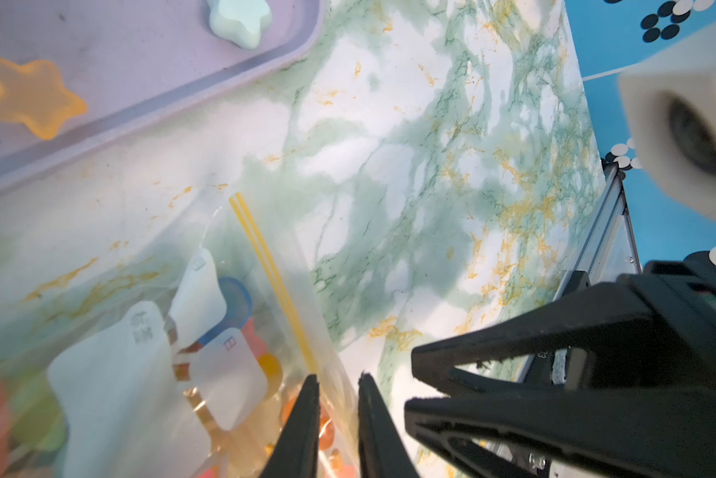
1. Work out how far left or right the orange star located at (27,97) is from the claw. Answer in a sentence.
For the fingers to line up with the orange star located at (27,97), the hand should shift 3.4in left.
2. How far to the side of the end effector does the tray located at (140,57) lie? Answer in a sentence.
The left-right offset of the tray located at (140,57) with respect to the end effector is 2.6in left.
3. What is the depth value of the orange star located at (27,97)? Answer in a sentence.
The orange star located at (27,97) has a depth from the camera of 3.0in.
4. Is the gripper going to be short of the tray located at (140,57) even after moving 3in in the direction it points?
No
